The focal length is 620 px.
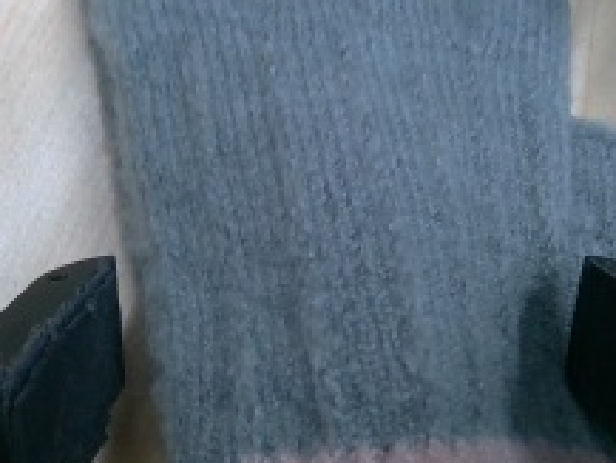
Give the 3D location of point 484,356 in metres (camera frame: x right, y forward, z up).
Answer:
(0.027, 0.095, -0.019)

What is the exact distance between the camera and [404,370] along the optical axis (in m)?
0.090

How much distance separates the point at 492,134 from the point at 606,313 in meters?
0.037

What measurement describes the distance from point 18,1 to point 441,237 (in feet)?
0.320

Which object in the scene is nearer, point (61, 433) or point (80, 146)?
point (61, 433)

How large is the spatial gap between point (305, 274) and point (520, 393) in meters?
0.038

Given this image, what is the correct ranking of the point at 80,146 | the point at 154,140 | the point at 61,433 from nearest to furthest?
the point at 61,433
the point at 154,140
the point at 80,146

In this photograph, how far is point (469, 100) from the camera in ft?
0.365

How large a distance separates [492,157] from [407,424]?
4.8 centimetres

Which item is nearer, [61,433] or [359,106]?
[61,433]

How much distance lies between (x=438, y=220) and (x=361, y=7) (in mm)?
42

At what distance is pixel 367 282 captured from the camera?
93 millimetres

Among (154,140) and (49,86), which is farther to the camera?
(49,86)

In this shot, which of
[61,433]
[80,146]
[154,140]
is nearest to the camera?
[61,433]

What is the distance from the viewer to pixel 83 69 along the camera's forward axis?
0.405ft

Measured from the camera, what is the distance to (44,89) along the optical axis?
0.121 metres

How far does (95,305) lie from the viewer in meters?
0.080

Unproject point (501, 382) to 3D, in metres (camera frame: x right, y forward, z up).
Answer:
(0.030, 0.094, -0.023)

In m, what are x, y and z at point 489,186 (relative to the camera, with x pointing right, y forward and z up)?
(0.030, 0.105, 0.008)

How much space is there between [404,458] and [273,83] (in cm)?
6.1

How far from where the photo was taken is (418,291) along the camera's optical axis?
9.5 centimetres

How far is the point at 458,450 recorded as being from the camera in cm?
8.9

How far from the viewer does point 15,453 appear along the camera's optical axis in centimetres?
6.1
